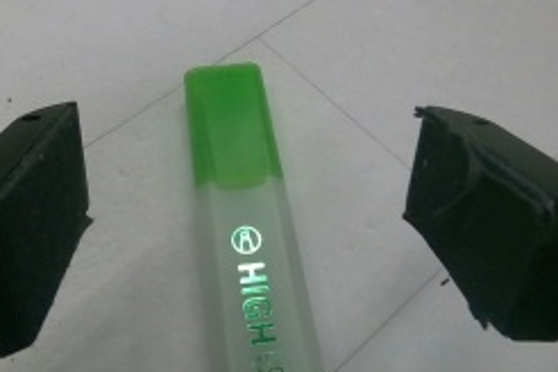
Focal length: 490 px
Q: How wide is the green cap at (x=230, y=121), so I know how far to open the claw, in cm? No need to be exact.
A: 2 centimetres
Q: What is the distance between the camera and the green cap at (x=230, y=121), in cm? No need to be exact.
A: 14 centimetres
